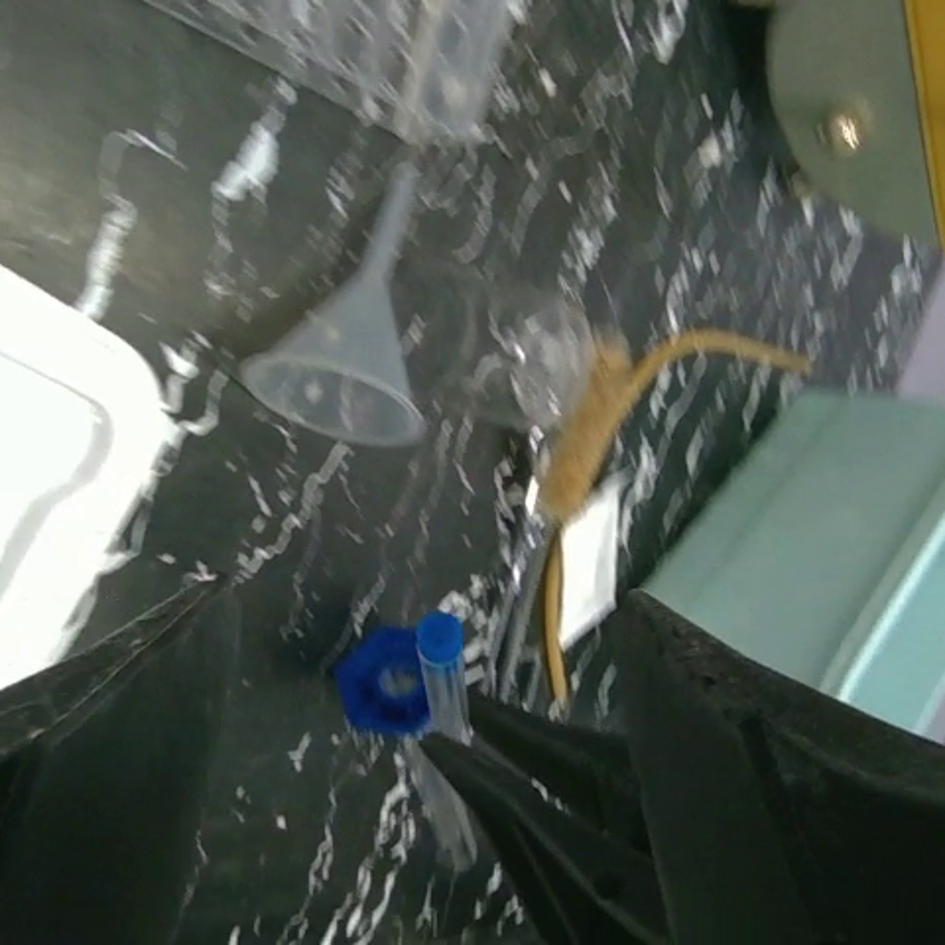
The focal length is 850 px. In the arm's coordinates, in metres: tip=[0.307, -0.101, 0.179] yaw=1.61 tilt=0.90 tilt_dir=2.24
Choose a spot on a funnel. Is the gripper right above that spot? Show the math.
Funnel: at (327, 378)
Spot straight below the gripper: (50, 398)
Offset right in the image ~ 0.108 m
Offset up in the image ~ -0.017 m, ignoring height (the point only appears above the landing spot because of the viewpoint)
Image right, in the arm's axes = (cos(yaw), sin(yaw)) = (cos(1.61), sin(1.61)) = (-0.039, 0.999)
Image up, in the arm's axes = (-sin(yaw), cos(yaw)) = (-0.999, -0.039)
Move = offset right * image right + offset up * image up = 0.108 * (-0.039, 0.999) + (-0.017) * (-0.999, -0.039) = (0.013, 0.109) m
Target = tip + move = (0.307, -0.101) + (0.013, 0.109) = (0.320, 0.008) m
Length of the move = sqrt(0.013**2 + 0.109**2) = 0.110 m
Lined up (within 0.02 m)? 0.110 >= 0.02, so no
